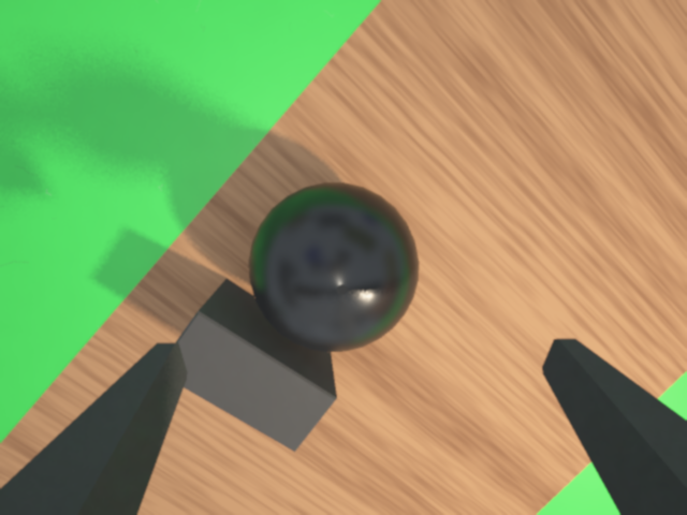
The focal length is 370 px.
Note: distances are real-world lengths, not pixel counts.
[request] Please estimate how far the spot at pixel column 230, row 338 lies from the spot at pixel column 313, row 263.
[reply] about 46 mm
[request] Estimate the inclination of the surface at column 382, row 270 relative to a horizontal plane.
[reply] about 24°
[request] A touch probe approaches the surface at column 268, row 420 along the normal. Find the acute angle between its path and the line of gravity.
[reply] about 0°
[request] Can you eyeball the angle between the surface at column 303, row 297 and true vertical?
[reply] about 67°
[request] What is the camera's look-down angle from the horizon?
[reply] about 78°
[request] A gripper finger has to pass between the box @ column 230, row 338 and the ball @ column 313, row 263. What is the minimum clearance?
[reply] about 6 mm
